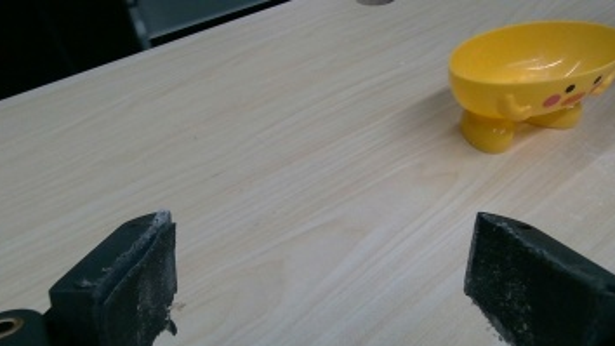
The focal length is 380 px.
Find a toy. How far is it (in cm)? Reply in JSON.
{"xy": [527, 68], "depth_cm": 27.6}
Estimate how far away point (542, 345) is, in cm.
7.5
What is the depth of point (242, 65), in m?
0.39
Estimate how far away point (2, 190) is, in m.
0.28
